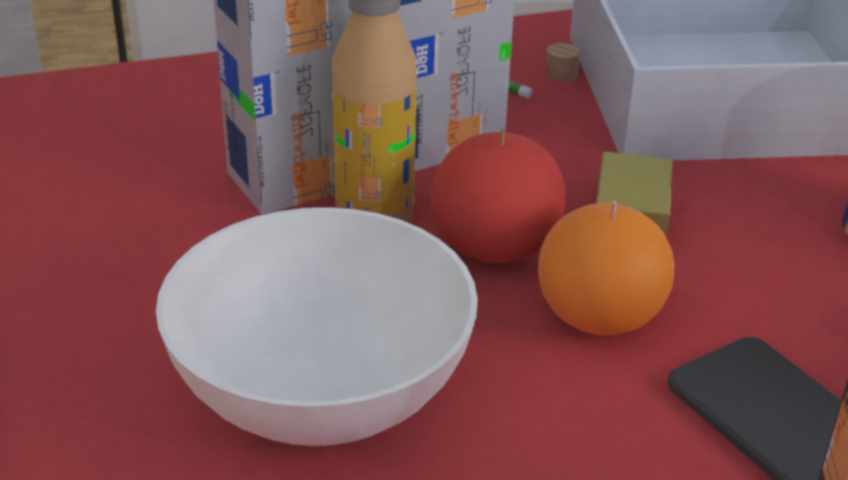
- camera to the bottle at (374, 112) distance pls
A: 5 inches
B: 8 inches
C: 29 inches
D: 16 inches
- C
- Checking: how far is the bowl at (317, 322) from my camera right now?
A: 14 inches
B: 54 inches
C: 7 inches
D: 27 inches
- D
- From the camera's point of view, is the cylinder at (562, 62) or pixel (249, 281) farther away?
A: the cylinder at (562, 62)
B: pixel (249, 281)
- A
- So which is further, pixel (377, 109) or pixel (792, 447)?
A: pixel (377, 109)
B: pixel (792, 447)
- A
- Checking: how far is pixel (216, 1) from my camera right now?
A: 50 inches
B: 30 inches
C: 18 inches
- B
